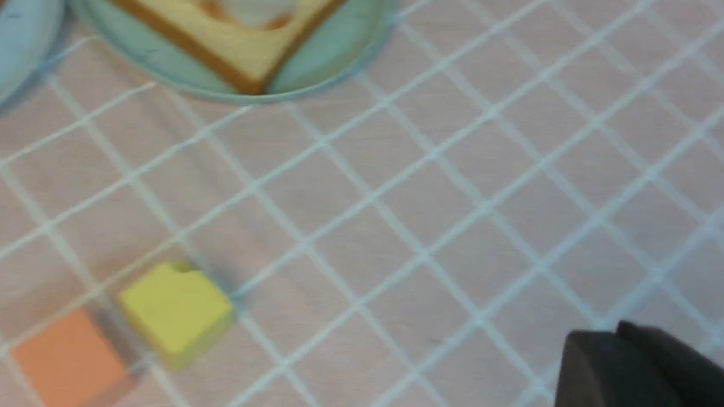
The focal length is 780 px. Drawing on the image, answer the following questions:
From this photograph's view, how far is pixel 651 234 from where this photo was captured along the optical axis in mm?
467

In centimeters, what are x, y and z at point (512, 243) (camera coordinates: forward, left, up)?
(44.2, -8.3, -2.2)

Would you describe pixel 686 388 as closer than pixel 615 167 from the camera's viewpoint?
Yes

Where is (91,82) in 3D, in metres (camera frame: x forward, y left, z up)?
(0.428, 0.150, 0.068)

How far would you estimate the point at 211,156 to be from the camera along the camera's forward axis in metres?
0.425

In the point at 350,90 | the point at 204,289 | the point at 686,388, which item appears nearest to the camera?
the point at 686,388

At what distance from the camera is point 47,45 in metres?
0.415

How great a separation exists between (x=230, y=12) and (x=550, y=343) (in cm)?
24.5

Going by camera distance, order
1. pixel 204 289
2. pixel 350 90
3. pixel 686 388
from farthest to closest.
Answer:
1. pixel 350 90
2. pixel 204 289
3. pixel 686 388

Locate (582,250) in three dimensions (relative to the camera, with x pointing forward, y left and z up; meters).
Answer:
(0.451, -0.123, -0.026)

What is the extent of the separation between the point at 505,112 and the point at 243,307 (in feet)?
0.681

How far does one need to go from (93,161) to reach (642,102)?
343mm

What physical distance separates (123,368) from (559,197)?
26.5 cm

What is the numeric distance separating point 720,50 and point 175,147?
1.246 ft

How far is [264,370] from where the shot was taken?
37.5 cm

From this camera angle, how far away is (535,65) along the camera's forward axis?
514 mm

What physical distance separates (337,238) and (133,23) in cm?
17.2

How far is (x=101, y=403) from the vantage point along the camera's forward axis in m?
0.338

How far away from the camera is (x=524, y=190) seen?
1.516ft

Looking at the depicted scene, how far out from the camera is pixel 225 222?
1.337 ft

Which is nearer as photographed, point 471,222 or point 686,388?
point 686,388

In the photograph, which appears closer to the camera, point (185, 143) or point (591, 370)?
point (591, 370)

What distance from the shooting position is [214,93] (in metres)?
0.422
